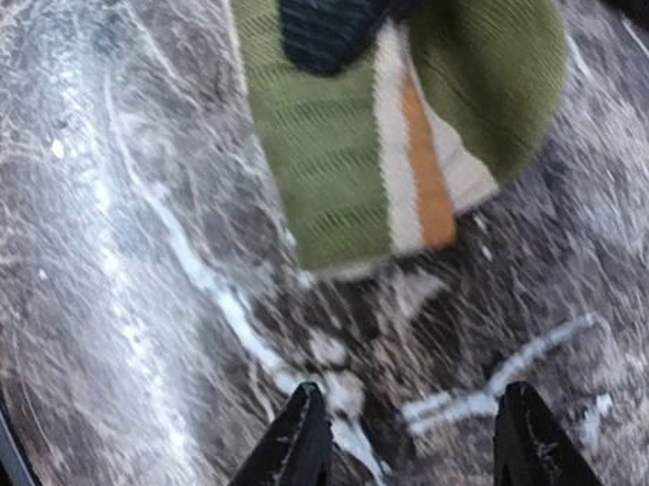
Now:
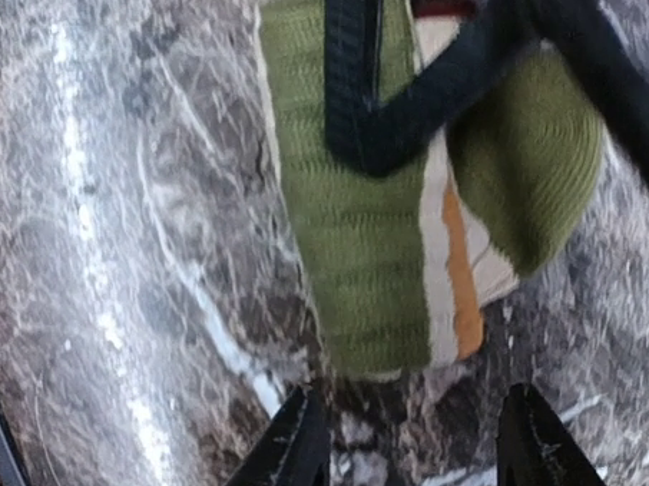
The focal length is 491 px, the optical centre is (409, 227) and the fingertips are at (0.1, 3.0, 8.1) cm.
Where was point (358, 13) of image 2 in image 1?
out of view
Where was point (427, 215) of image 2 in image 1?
[383, 105]
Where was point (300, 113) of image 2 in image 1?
[258, 29]
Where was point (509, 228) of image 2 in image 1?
[480, 131]
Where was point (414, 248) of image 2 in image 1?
[370, 134]
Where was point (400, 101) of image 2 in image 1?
out of view
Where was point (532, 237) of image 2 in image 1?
[503, 137]
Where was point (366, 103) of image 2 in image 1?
[312, 3]
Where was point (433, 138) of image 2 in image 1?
[380, 30]
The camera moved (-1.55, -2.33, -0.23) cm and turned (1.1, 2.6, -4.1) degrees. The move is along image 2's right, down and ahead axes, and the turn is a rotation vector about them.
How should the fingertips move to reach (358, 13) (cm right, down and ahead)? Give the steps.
Same point in image 1: out of view, so can't triangulate
Depth by eye ≈ 9.0 cm
Right of the camera ≈ -1.0 cm
Down from the camera ≈ -4.2 cm
Offset = (right, down, depth) − fingertips = (-1.0, -4.2, 9.0) − (0.1, 3.0, 8.1) = (-1.1, -7.2, 0.9) cm
If I closed now, would that point be between the fingertips? no
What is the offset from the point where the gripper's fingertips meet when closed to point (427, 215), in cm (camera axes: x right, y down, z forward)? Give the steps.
Same point in image 1: (383, 105)
Lens distortion: small
Corrected for the turn = (383, 105) rotated by (-1.1, -2.6, 4.1) degrees = (369, 112)
Parallax in y = 112 − 215 = -103 px
Pixels from centre = 112 − 227 = -115 px
Depth = (focal length × move down − pixels from centre × move ahead) / parallax = (491 × (-2.33) − (-115) × (-0.23)) / (-103) = (-1144.03 − 26.45) / (-103) = -1170.48 / (-103) = 11.4 cm
Right of the camera = (x − centre x) × depth / focal length = (427 − 409) × 11.4 / 491 = 0.4 cm
Down from the camera = (y − centre y) × depth / focal length = (215 − 227) × 11.4 / 491 = -0.3 cm
Offset = (right, down, depth) − fingertips = (0.4, -0.3, 11.4) − (0.1, 3.0, 8.1) = (0.3, -3.3, 3.3) cm
If I closed now, would that point be between the fingertips? no
